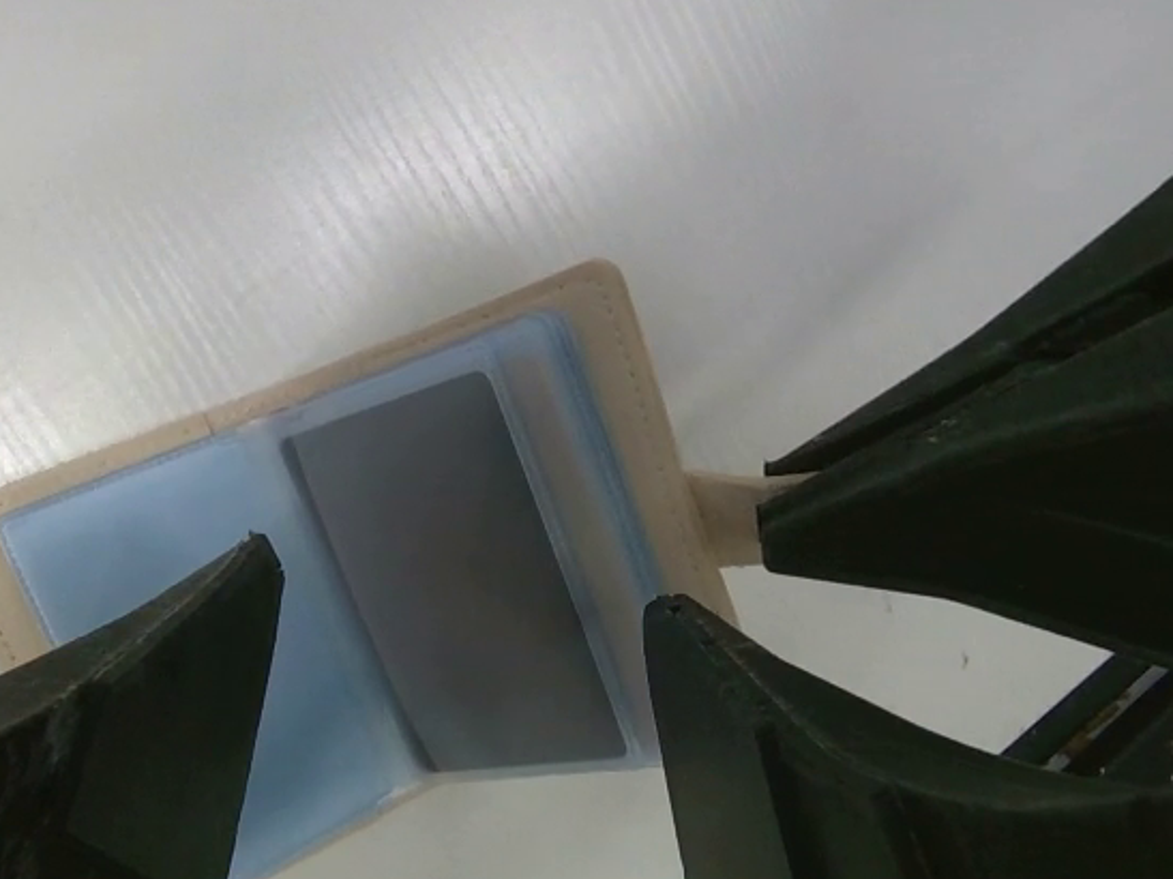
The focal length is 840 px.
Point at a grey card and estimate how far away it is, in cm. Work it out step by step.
Position in the image: (417, 487)
Edge pixels: (385, 403), (521, 764)
Apparent span = √((521 - 385)² + (764 - 403)²) = 386 px
Actual span ≈ 8.2 cm
Distance = focal length · actual span / apparent span = 840 · 8.2 / 386 = 17.8 cm
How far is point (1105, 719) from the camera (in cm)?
27.7
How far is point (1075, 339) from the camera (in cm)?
10.3
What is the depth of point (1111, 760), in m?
0.280
